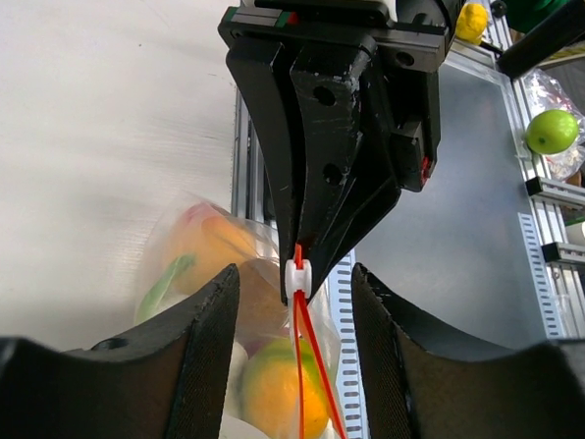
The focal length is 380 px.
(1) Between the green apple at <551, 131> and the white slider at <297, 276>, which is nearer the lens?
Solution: white slider
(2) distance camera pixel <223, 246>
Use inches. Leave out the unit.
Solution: 12.7
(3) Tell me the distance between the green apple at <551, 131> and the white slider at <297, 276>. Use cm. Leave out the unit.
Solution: 70.7
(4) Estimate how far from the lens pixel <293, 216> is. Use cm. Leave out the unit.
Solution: 17.3
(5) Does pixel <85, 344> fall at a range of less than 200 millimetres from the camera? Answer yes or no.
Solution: No.
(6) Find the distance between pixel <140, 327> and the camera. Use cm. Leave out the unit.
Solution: 9.0
